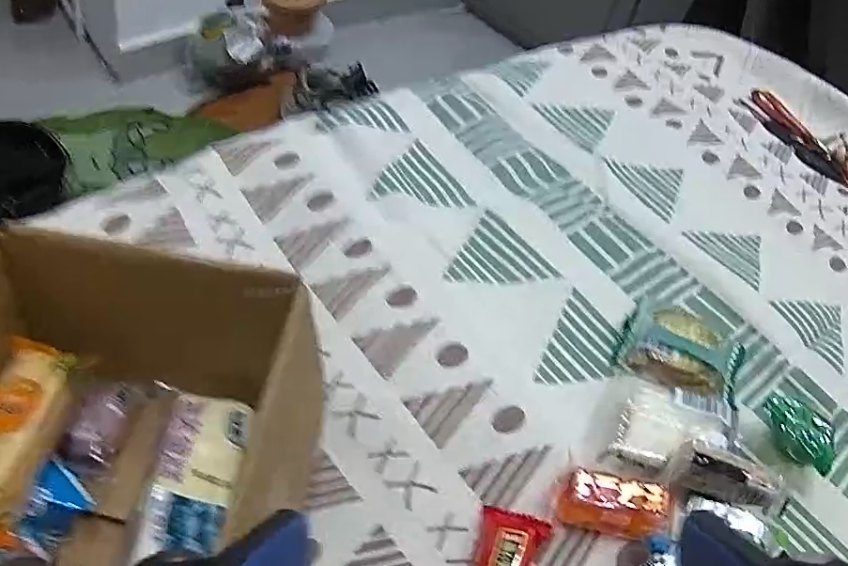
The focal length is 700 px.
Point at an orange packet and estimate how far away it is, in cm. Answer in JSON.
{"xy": [611, 503], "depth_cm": 30.8}
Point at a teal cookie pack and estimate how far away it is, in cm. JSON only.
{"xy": [677, 348], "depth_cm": 38.8}
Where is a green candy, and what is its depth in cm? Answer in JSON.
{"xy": [799, 432], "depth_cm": 34.8}
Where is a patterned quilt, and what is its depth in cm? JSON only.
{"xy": [597, 179], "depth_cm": 50.3}
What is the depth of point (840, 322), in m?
0.466
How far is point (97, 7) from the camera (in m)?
1.121
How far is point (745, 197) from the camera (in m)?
0.532
